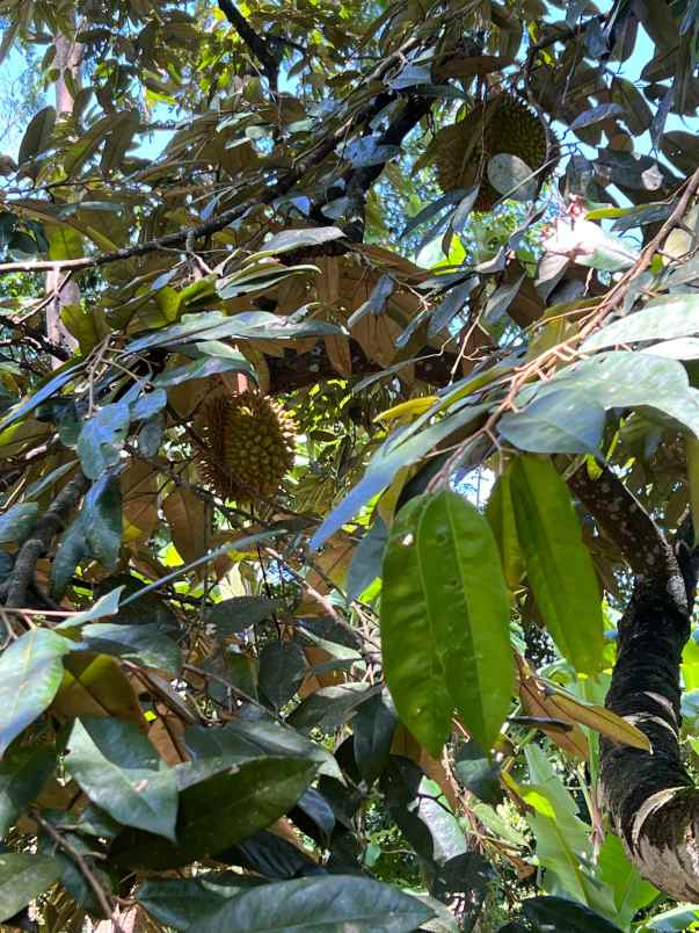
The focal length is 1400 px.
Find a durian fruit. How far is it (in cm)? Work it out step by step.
Pixel: (488, 143)
Edge pixels: (437, 174), (540, 117)
Apparent size = sqrt((540 - 437)**2 + (174 - 117)**2) = 118 px
Actual size ~ 16.9 cm
Distance = focal length * actual size / apparent size = 1400 * 16.9 / 118 = 200.5 cm
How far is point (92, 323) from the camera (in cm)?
146.3
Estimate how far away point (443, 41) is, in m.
1.899
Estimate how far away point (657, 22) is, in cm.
173.4
